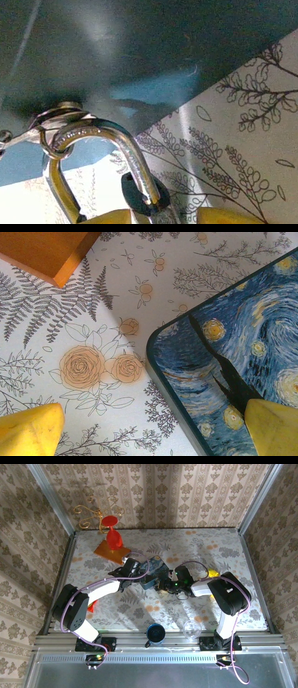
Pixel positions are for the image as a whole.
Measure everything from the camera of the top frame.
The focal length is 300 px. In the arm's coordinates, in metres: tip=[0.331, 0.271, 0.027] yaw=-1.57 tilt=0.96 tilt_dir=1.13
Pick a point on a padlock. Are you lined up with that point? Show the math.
Padlock: pixel (143, 189)
Going straight down, the gripper lands at: (164, 223)
Gap right in the picture ≈ -0.004 m
Gap up in the picture ≈ 0.011 m
Picture right, in the arm's axes = (cos(yaw), sin(yaw)) = (cos(-1.57), sin(-1.57)) = (0.001, -1.000)
Picture up, in the arm's axes = (-sin(yaw), cos(yaw)) = (1.000, 0.001)
Move = gap right × picture right + gap up × picture up = -0.004 × (0.001, -1.000) + 0.011 × (1.000, 0.001) = (0.011, 0.004) m
New position = tip + move = (0.331, 0.271) + (0.011, 0.004) = (0.342, 0.275) m
Distance to move = √(0.011² + 0.004²) = 0.012 m
Lined up (within 0.02 m)? 0.012 < 0.02, so yes
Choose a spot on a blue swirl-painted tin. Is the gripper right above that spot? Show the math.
Blue swirl-painted tin: pixel (143, 7)
Going straight down, the gripper lands at: (164, 223)
Gap right in the picture ≈ 0.026 m (measured in the arm's xy plane; from this camera angle, the point appears left of the landing spot)
Gap up in the picture ≈ 0.057 m
Picture right, in the arm's axes = (cos(yaw), sin(yaw)) = (cos(-1.57), sin(-1.57)) = (0.001, -1.000)
Picture up, in the arm's axes = (-sin(yaw), cos(yaw)) = (1.000, 0.001)
Move = gap right × picture right + gap up × picture up = 0.026 × (0.001, -1.000) + 0.057 × (1.000, 0.001) = (0.057, -0.026) m
New position = tip + move = (0.331, 0.271) + (0.057, -0.026) = (0.388, 0.245) m
Distance to move = √(0.057² + (-0.026)²) = 0.063 m
Lined up (within 0.02 m)? 0.063 ≥ 0.02, so no
